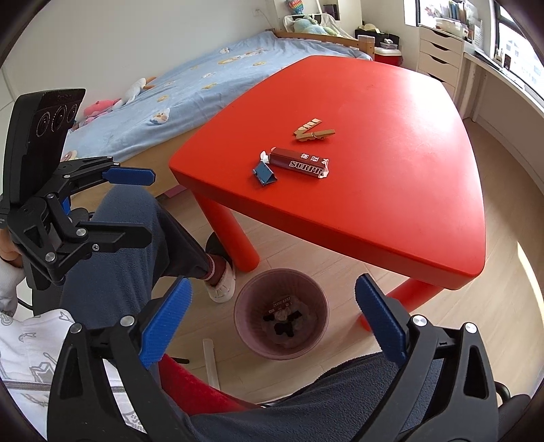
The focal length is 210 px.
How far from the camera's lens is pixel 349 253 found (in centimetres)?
22.6

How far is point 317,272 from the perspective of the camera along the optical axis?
66.6 centimetres

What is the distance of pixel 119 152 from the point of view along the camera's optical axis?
594mm

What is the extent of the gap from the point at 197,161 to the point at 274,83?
12.86 inches

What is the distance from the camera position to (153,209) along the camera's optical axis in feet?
1.041

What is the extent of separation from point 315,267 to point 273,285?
7.96 inches

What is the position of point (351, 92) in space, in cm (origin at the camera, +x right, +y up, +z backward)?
(17.7, 28.8, -38.4)

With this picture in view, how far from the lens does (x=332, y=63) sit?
1.763ft

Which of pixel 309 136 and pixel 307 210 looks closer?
pixel 307 210

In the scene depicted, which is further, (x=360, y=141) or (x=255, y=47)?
(x=255, y=47)

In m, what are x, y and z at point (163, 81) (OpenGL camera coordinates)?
(-0.809, 1.031, -1.141)

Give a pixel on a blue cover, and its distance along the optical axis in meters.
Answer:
(190,88), 0.813 meters

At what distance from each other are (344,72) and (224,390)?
1.031 meters

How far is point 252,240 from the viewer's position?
30.57 inches

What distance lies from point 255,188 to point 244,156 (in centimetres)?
7.2

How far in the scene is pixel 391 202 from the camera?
0.707 feet

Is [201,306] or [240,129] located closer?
[240,129]

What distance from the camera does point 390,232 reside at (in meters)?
0.196
